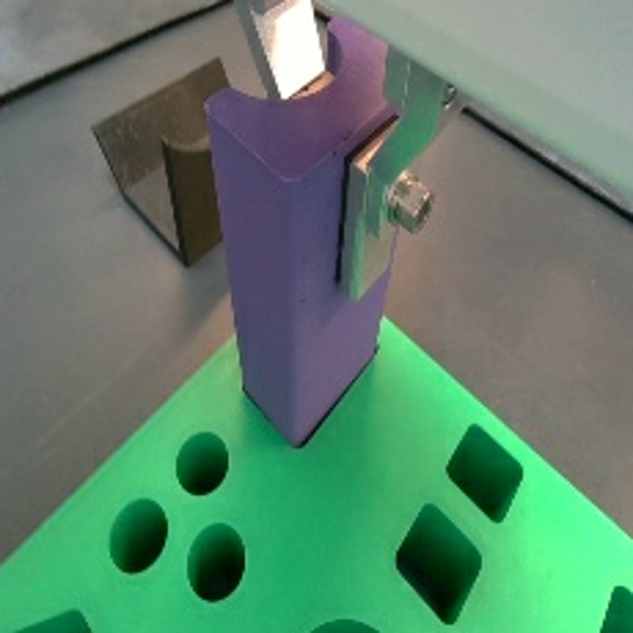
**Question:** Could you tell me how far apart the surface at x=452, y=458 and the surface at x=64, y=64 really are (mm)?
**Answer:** The 3D distance between the surface at x=452, y=458 and the surface at x=64, y=64 comes to 434 millimetres.

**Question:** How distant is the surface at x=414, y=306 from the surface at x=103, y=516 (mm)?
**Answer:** The actual distance between the surface at x=103, y=516 and the surface at x=414, y=306 is close to 213 millimetres.

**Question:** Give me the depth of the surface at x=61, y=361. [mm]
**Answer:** Relative to the camera, the surface at x=61, y=361 sits at a depth of 256 millimetres.

